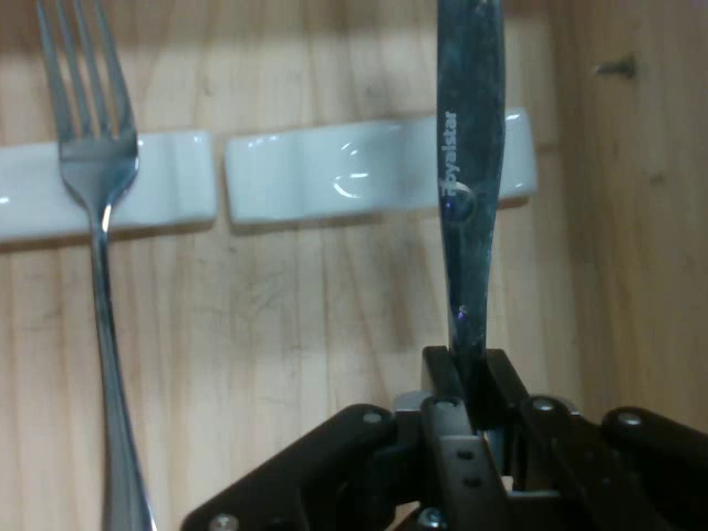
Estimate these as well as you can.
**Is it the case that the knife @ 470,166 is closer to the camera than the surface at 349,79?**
Yes.

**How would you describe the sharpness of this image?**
Slightly soft and hazy.

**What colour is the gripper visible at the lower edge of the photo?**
The gripper is mainly black.

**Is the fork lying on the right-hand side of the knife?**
No, the fork is on the left-hand side of the knife.

